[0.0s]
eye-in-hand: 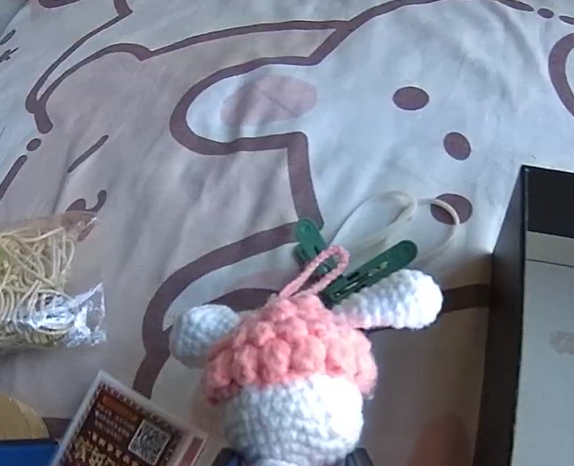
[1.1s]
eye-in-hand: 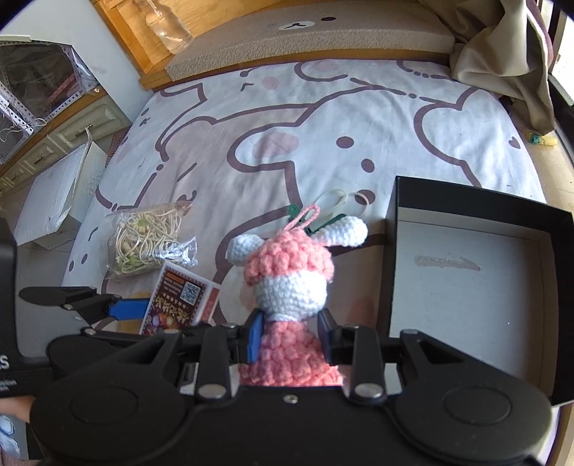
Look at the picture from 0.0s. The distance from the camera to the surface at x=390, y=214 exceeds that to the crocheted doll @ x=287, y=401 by 13 cm.
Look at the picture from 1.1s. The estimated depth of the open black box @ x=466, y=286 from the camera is 21 cm.
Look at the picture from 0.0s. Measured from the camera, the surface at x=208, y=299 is 25 cm away.
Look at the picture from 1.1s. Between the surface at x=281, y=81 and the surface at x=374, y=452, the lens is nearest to the surface at x=374, y=452.
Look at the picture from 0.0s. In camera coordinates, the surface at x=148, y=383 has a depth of 24 cm.
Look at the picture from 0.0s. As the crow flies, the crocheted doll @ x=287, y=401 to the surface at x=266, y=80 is 25 cm.
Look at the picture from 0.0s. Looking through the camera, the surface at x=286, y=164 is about 29 cm away.
